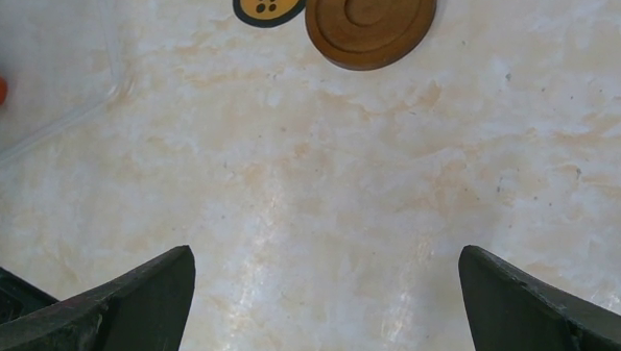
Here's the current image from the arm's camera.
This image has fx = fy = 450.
### How far is pixel (104, 150) from where the picture was taken?
A. 18.3 in
B. 10.0 in
A.

### the depth at pixel (247, 233)?
A. 9.5 in
B. 6.0 in
C. 15.0 in
D. 23.9 in
C.

### Camera distance of pixel (524, 42)?
A. 22.2 in
B. 38.6 in
C. 7.3 in
D. 12.7 in
D.

